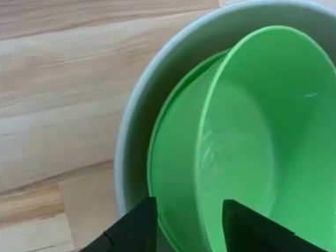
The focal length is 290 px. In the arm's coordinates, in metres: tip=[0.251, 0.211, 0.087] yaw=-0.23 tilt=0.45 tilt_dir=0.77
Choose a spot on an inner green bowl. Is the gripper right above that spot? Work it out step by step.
Inner green bowl: pixel (277, 150)
Spot straight below the gripper: (149, 192)
Offset right in the picture ~ 0.074 m
Offset up in the picture ~ 0.027 m
Picture right, in the arm's axes = (cos(yaw), sin(yaw)) = (cos(-0.23), sin(-0.23)) = (0.974, -0.228)
Picture up, in the arm's axes = (-sin(yaw), cos(yaw)) = (0.228, 0.974)
Move = offset right * picture right + offset up * picture up = 0.074 * (0.974, -0.228) + 0.027 * (0.228, 0.974) = (0.078, 0.009) m
Target = tip + move = (0.251, 0.211) + (0.078, 0.009) = (0.329, 0.220) m
Length of the move = sqrt(0.078**2 + 0.009**2) = 0.079 m
Lined up (within 0.02 m)? 0.079 >= 0.02, so no
